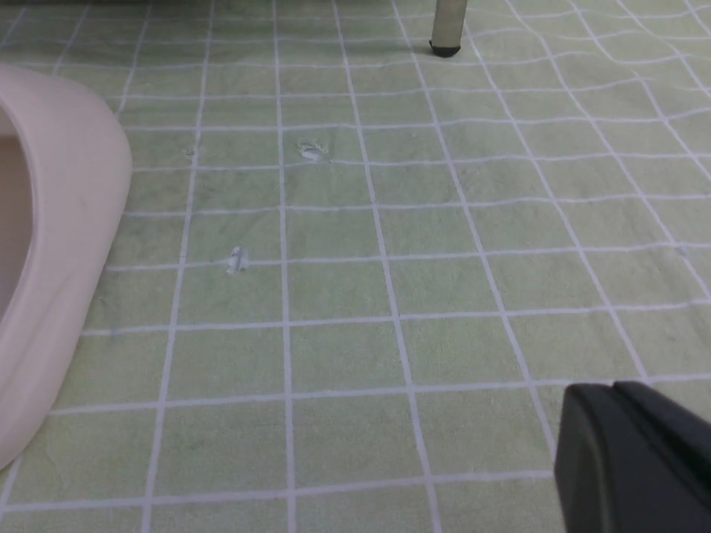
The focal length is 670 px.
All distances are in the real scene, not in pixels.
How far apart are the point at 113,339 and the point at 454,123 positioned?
0.799 feet

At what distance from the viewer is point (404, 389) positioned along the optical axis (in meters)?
0.271

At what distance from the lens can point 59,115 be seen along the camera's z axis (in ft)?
0.994

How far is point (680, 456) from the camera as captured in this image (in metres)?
0.093

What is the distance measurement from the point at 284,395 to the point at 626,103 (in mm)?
310

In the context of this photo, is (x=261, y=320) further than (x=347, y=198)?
No

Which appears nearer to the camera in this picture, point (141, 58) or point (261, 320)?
point (261, 320)

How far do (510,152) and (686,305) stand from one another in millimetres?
134

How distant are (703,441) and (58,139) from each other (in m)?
0.276

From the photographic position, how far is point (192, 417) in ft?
0.840

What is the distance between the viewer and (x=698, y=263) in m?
0.332

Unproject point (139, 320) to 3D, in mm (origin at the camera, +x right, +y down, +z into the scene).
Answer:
(-94, 24, 290)

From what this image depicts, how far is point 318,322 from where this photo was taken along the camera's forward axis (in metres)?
0.295

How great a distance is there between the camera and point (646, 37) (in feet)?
1.686

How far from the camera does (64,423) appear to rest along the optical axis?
0.250 meters

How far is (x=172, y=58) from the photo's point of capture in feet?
1.527

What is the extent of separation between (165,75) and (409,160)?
0.182 metres

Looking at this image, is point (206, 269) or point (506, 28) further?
point (506, 28)

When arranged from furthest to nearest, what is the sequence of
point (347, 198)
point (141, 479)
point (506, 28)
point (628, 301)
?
point (506, 28), point (347, 198), point (628, 301), point (141, 479)

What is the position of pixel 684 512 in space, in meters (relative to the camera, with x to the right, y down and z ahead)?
(0.037, 0.028, 0.078)

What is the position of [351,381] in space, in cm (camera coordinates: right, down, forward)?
(-0.2, 4.7, 27.2)

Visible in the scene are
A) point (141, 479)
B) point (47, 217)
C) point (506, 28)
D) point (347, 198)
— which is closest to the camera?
point (141, 479)

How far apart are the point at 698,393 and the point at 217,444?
19.1cm
